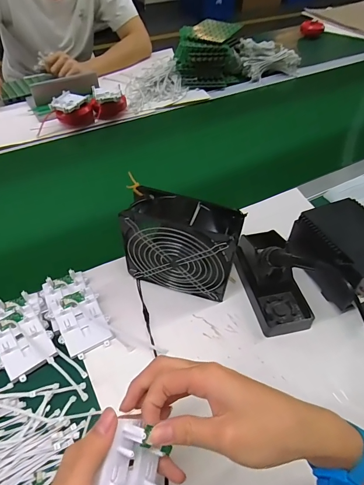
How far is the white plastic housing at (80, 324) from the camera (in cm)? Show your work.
Opposite edges: (65, 296), (90, 350)
Actual span: about 8.3 cm
Span in the image = sqrt((90 - 65)^2 + (350 - 296)^2) = 60 px
Focal length: about 330 px
Distance = focal length * actual span / span in the image = 330 * 8.3 / 60 = 45.7 cm
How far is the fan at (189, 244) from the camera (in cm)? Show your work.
Opposite edges: (118, 216), (236, 248)
Actual span: about 17.3 cm
Span in the image = sqrt((236 - 118)^2 + (248 - 216)^2) = 122 px
Distance = focal length * actual span / span in the image = 330 * 17.3 / 122 = 46.8 cm
